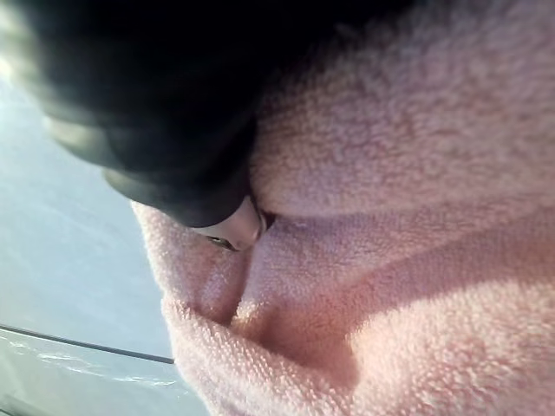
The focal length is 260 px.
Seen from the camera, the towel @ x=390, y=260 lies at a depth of 87 millimetres.
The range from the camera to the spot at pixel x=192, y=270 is 99 millimetres.
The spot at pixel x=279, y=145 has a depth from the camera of 80 millimetres.
